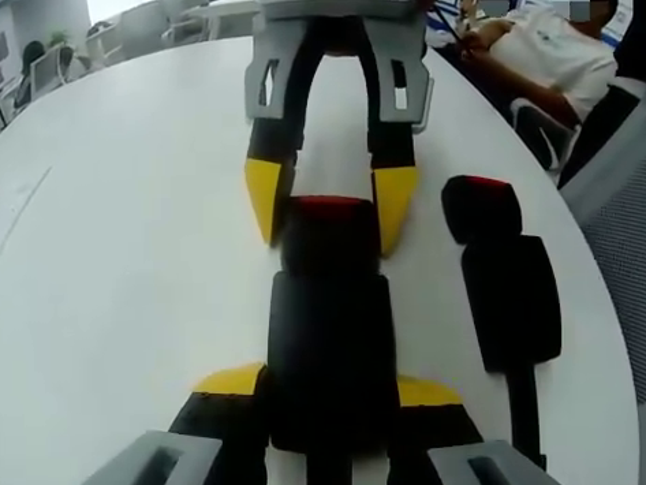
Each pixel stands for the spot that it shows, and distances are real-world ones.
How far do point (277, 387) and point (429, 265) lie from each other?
0.373 feet

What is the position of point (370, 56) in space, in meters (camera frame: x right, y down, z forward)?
(0.027, -0.104, 0.136)

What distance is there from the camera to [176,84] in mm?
334

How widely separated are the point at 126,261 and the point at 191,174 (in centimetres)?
8.8

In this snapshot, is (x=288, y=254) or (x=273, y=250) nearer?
(x=288, y=254)

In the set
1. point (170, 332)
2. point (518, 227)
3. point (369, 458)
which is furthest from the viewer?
point (518, 227)

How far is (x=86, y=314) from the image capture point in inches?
5.21

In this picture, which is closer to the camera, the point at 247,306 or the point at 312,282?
the point at 312,282

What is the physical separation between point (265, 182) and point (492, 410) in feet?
0.566

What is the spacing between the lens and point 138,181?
0.205 metres

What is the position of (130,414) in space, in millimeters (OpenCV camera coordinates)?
(-98, 88, 103)

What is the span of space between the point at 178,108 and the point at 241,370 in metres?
0.308

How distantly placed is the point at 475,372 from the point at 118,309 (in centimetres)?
20.5

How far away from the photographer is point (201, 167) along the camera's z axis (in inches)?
8.43

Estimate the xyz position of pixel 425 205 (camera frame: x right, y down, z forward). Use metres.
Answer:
(0.073, -0.026, 0.196)

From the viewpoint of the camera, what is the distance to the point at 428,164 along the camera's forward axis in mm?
226

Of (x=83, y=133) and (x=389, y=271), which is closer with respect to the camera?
(x=389, y=271)

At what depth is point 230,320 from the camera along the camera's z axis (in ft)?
0.463

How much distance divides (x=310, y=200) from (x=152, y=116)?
25.9cm

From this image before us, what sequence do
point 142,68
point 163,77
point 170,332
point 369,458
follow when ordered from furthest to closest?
1. point 142,68
2. point 163,77
3. point 170,332
4. point 369,458

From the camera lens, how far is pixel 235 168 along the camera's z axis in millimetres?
213

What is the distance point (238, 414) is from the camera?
73 mm

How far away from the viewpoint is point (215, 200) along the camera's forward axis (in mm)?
192
